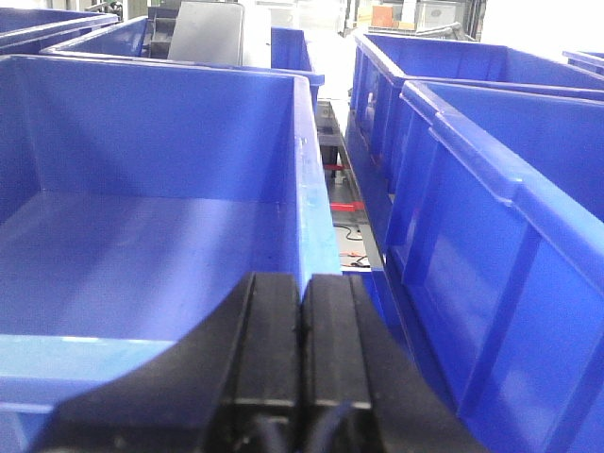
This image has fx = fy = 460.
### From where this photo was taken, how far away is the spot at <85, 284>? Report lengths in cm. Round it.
43 centimetres

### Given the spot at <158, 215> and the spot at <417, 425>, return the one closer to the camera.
the spot at <417, 425>

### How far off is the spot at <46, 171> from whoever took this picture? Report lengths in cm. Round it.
56 centimetres

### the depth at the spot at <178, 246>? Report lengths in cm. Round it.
49 centimetres

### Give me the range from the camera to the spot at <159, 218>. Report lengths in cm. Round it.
52 centimetres

